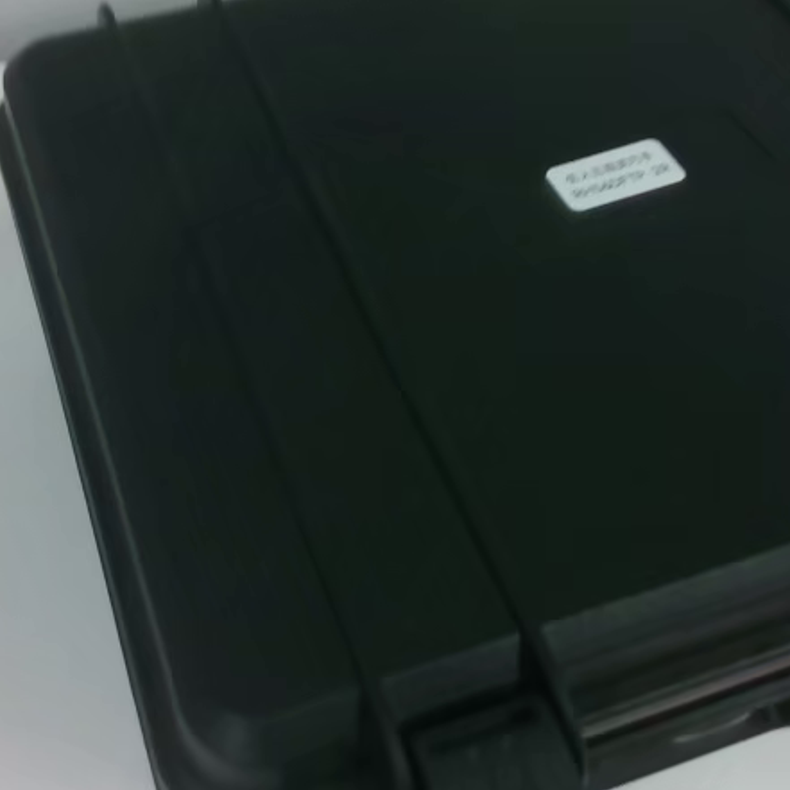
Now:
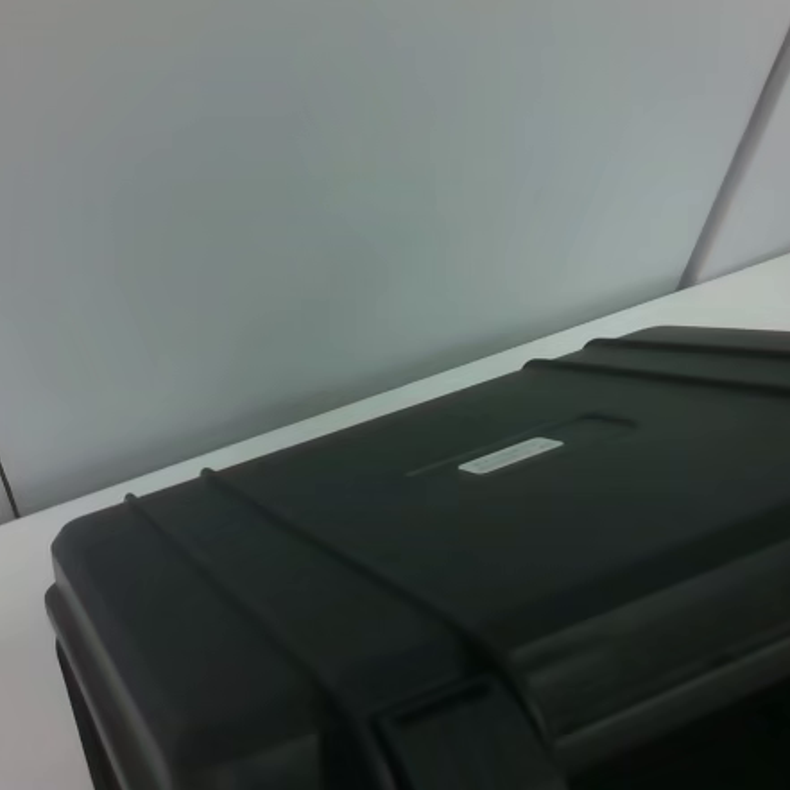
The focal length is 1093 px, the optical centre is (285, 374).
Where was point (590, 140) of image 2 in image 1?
out of view
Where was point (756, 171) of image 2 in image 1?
out of view
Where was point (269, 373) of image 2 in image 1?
out of view
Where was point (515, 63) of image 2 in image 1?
out of view
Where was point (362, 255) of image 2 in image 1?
out of view
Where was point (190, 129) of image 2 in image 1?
out of view
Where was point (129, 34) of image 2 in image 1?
out of view
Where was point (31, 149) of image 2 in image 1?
out of view
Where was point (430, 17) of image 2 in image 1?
out of view
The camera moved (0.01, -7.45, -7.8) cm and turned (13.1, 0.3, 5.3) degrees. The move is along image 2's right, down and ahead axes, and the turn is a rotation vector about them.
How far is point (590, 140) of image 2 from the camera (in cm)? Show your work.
Same point in image 1: out of view, so can't triangulate
Depth ≈ 48.9 cm
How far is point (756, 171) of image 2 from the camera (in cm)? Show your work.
Same point in image 1: out of view, so can't triangulate
Depth ≈ 55.9 cm
